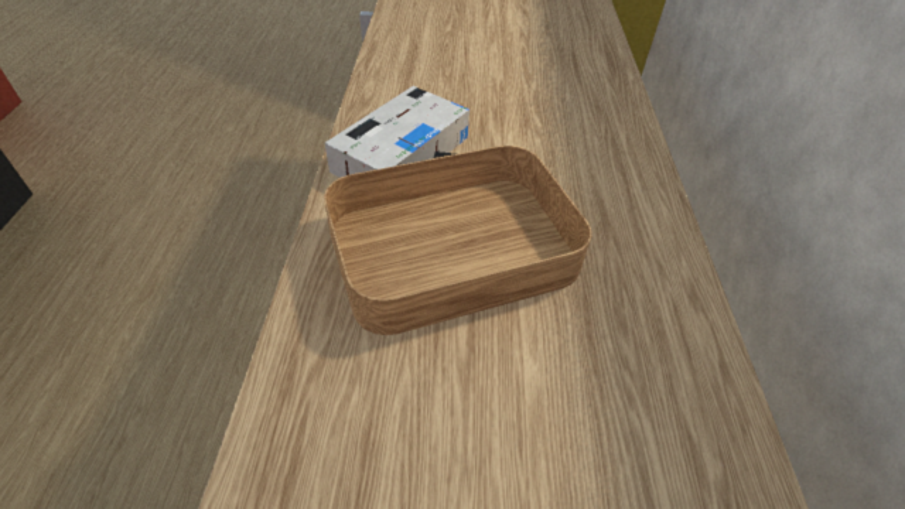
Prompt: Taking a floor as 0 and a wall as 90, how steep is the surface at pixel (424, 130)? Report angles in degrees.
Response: 1 degree

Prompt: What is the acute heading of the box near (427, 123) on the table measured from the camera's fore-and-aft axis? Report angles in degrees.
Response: 33 degrees

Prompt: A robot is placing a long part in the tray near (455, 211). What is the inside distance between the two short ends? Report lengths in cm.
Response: 30.1 cm

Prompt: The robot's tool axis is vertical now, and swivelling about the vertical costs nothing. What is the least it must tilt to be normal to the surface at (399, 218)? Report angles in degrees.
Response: 0 degrees

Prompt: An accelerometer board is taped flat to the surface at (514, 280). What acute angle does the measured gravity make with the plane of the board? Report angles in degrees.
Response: 0 degrees

